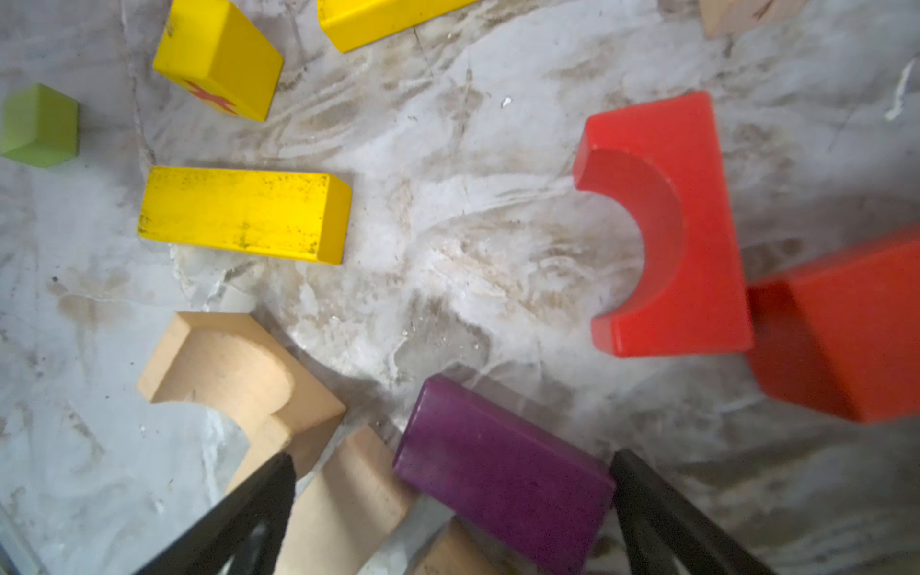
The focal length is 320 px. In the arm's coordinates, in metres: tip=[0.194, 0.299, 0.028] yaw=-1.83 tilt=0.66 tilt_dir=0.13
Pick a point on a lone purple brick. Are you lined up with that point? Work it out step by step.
Lone purple brick: at (502, 478)
Spot straight below the gripper: (455, 469)
Error right in the image: about 0.014 m
Error up in the image: about -0.001 m
Image right, in the arm's axes = (cos(yaw), sin(yaw)) = (cos(-1.83), sin(-1.83)) = (-0.256, -0.967)
Image up, in the arm's axes = (-sin(yaw), cos(yaw)) = (0.967, -0.256)
Move = error right * image right + error up * image up = 0.014 * (-0.256, -0.967) + (-0.001) * (0.967, -0.256) = (-0.005, -0.013) m
Goal = tip + move = (0.194, 0.299) + (-0.005, -0.013) = (0.189, 0.286) m
Length of the move = sqrt((-0.005)^2 + (-0.013)^2) = 0.014 m
Lined up (within 0.02 m)? 0.014 < 0.02, so yes
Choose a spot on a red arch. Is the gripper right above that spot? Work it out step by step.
Red arch: at (686, 224)
Spot straight below the gripper: (455, 469)
Error right in the image: about 0.059 m
Error up in the image: about 0.060 m
Image right, in the arm's axes = (cos(yaw), sin(yaw)) = (cos(-1.83), sin(-1.83)) = (-0.256, -0.967)
Image up, in the arm's axes = (-sin(yaw), cos(yaw)) = (0.967, -0.256)
Move = error right * image right + error up * image up = 0.059 * (-0.256, -0.967) + 0.060 * (0.967, -0.256) = (0.043, -0.072) m
Goal = tip + move = (0.194, 0.299) + (0.043, -0.072) = (0.237, 0.227) m
Length of the move = sqrt(0.043^2 + (-0.072)^2) = 0.084 m
Lined up (within 0.02 m)? 0.084 >= 0.02, so no
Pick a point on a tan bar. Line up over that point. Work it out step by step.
Tan bar: at (349, 502)
Spot straight below the gripper: (455, 469)
Error right in the image: about -0.034 m
Error up in the image: about -0.012 m
Image right, in the arm's axes = (cos(yaw), sin(yaw)) = (cos(-1.83), sin(-1.83)) = (-0.256, -0.967)
Image up, in the arm's axes = (-sin(yaw), cos(yaw)) = (0.967, -0.256)
Move = error right * image right + error up * image up = -0.034 * (-0.256, -0.967) + (-0.012) * (0.967, -0.256) = (-0.003, 0.036) m
Goal = tip + move = (0.194, 0.299) + (-0.003, 0.036) = (0.191, 0.335) m
Length of the move = sqrt((-0.003)^2 + 0.036^2) = 0.036 m
Lined up to begin with (within 0.02 m)? 0.036 >= 0.02, so no
